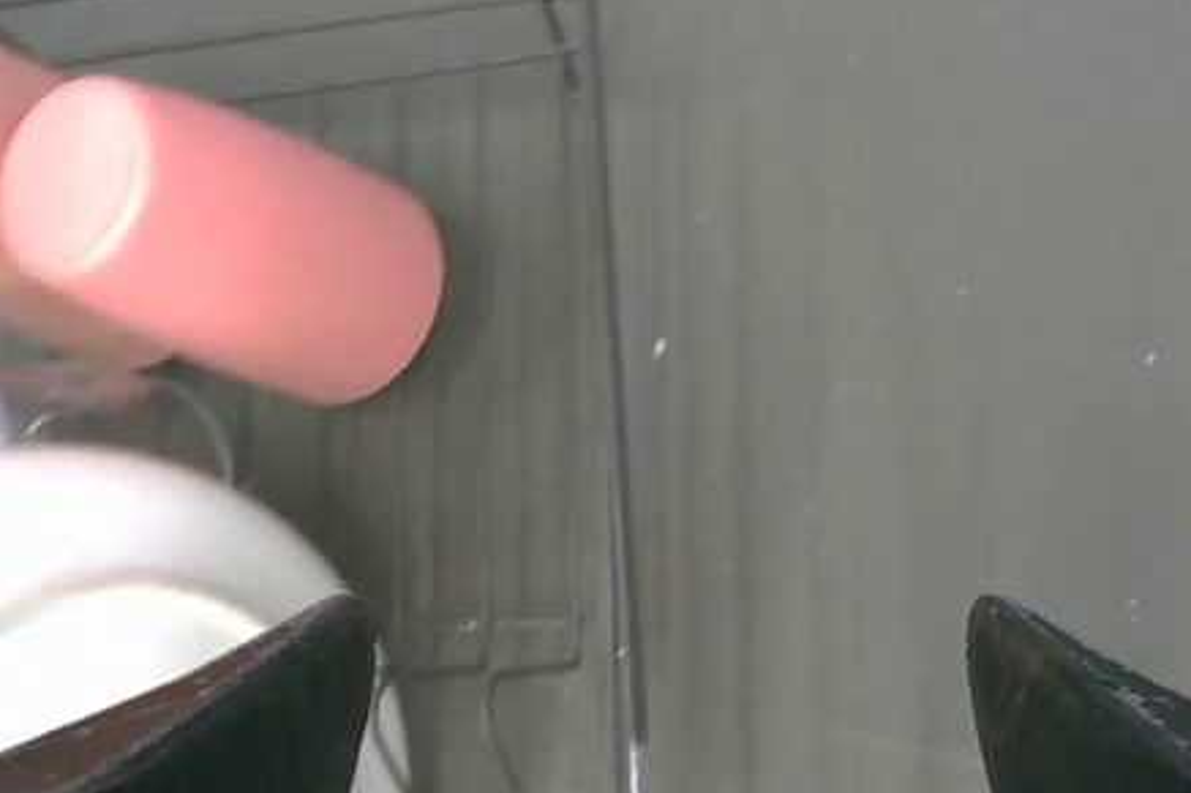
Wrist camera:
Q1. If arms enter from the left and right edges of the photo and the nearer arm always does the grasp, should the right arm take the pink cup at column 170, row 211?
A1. no

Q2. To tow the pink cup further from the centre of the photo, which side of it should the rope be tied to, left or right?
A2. left

